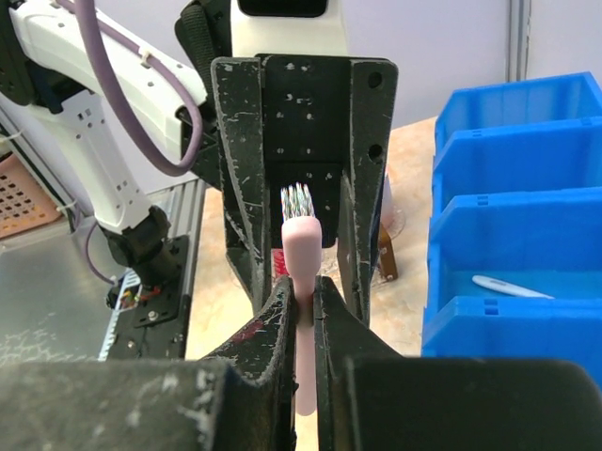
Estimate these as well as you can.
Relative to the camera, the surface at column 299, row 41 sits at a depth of 191 mm.
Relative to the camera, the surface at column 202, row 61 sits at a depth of 290 mm.
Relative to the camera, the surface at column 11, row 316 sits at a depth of 739 mm.
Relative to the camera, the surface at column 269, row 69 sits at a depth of 186 mm.
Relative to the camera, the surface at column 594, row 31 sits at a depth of 635 mm.
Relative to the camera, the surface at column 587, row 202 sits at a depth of 411 mm.
